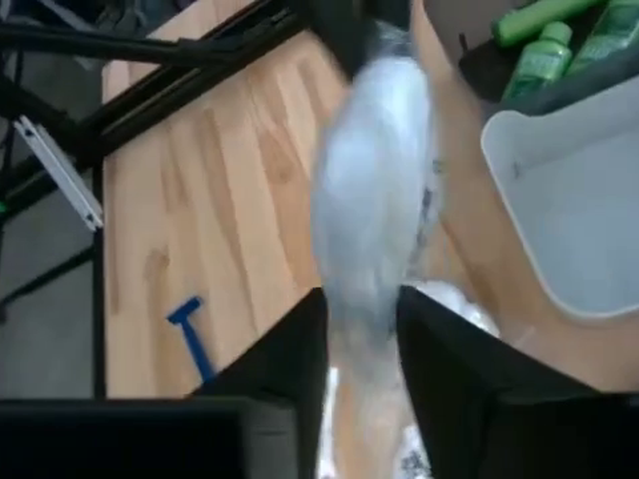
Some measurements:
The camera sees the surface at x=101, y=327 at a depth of 19.1 in.
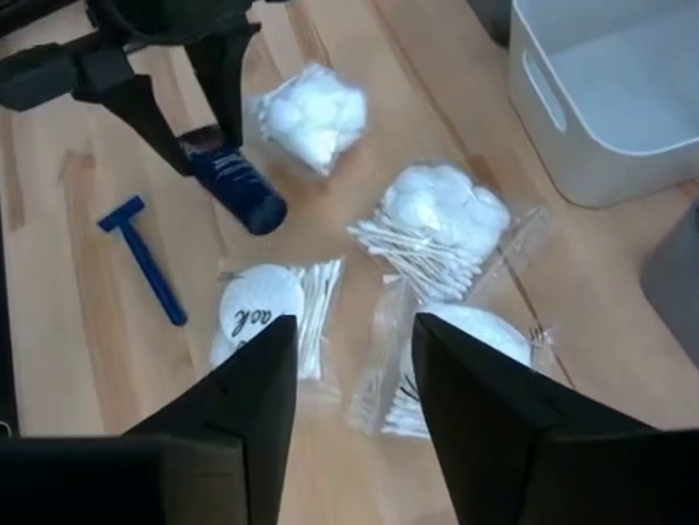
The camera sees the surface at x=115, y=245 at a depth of 14.5 in.
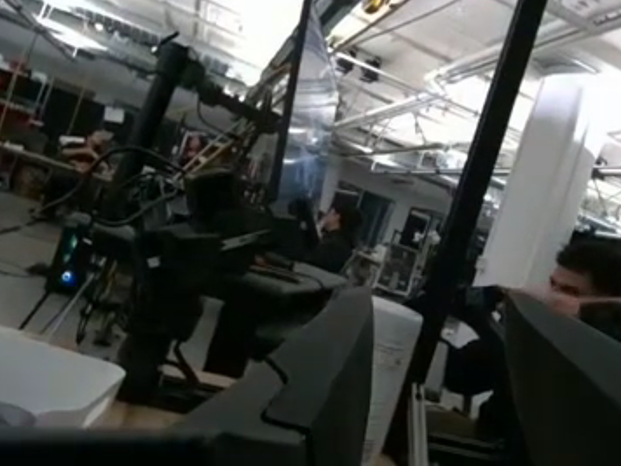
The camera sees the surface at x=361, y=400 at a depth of 3.5 in.
